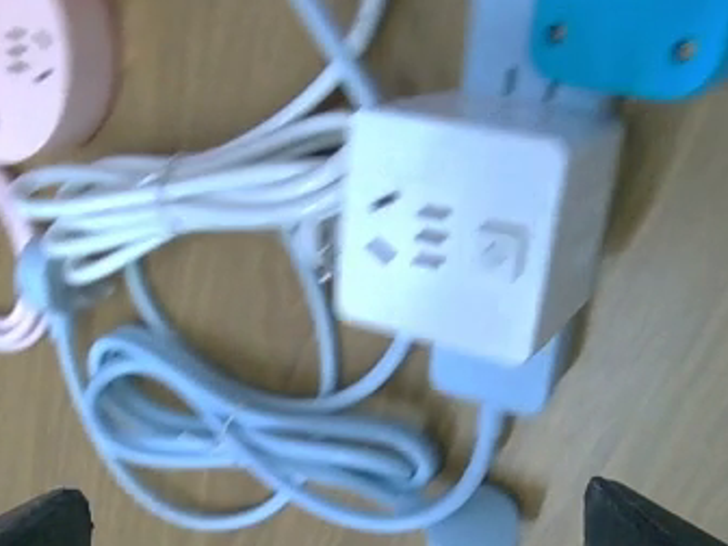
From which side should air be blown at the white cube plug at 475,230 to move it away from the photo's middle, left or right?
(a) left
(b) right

a

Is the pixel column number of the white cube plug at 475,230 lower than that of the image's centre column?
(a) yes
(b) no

b

